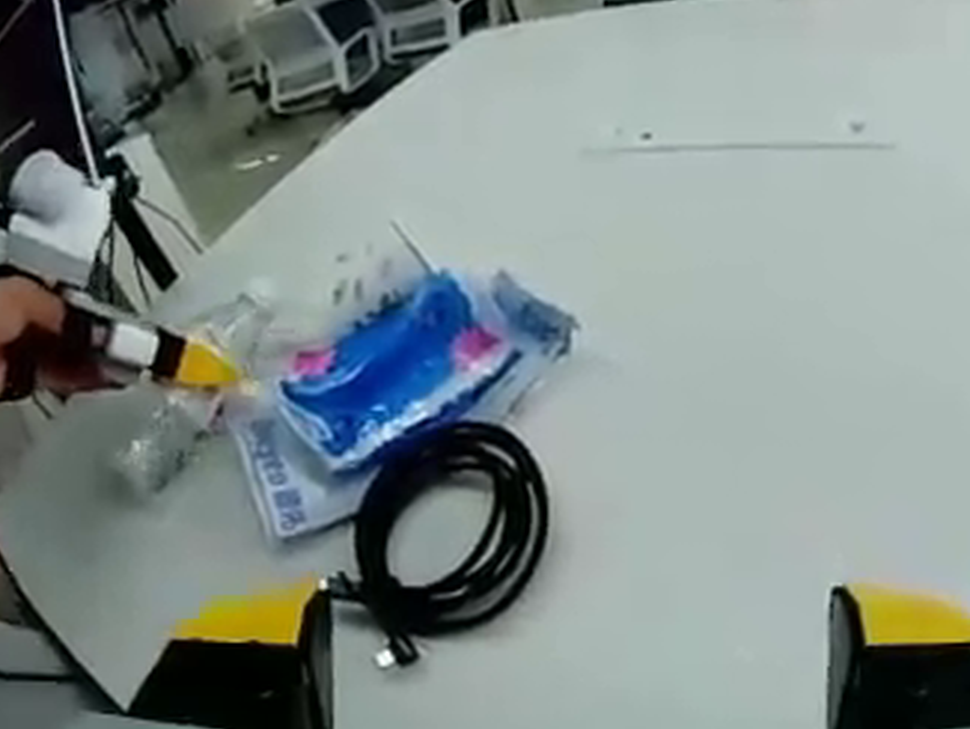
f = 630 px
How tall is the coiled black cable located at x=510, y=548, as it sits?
About 1.8 cm
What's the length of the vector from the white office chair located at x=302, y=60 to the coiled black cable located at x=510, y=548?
About 323.4 cm
